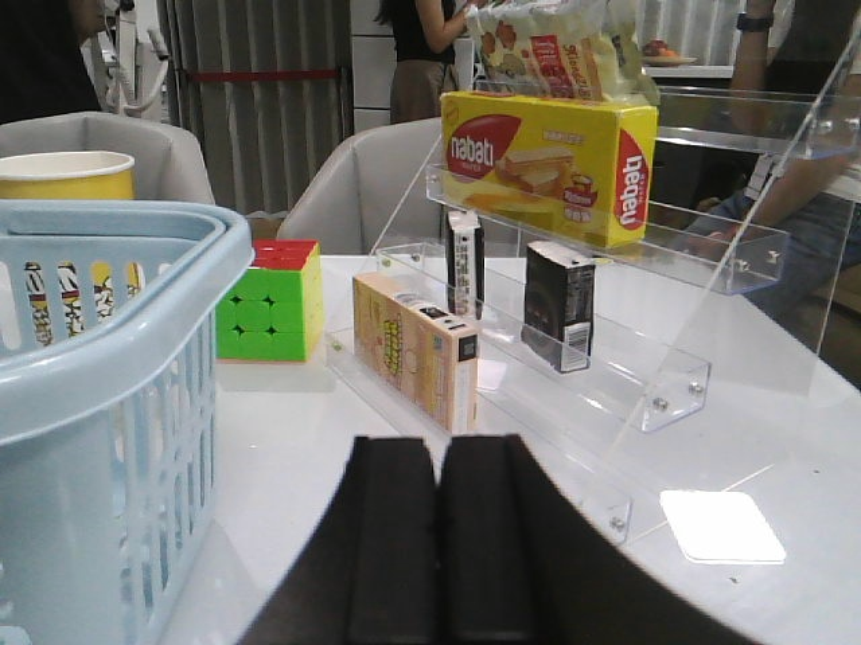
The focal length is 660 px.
Prompt: Which of the tissue and the beige box at (415, 350) is at the greater distance from the camera?
[A] the beige box [B] the tissue
Response: A

Prompt: What is the longest measurement of the tissue?
[A] 138mm [B] 44mm [C] 78mm
Response: C

Prompt: Which has the lower depth value, the yellow Nabati box at (546, 149) or the colour cube?
[A] the colour cube [B] the yellow Nabati box
Response: B

Prompt: Distance, the beige box at (415, 350) to the yellow Nabati box at (546, 149)?
[A] 433mm [B] 175mm [C] 681mm [D] 275mm
Response: B

